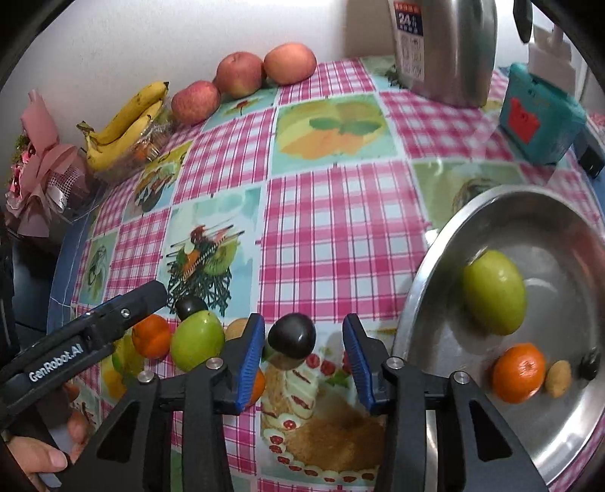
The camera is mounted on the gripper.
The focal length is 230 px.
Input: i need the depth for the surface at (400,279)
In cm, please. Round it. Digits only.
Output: 14
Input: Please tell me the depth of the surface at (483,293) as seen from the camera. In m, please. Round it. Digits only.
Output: 0.09
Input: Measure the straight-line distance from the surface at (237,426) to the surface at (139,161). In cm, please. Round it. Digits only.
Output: 41
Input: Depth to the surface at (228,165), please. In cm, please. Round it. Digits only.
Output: 22
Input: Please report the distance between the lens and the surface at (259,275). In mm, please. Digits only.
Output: 172
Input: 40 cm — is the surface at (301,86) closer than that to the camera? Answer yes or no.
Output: yes
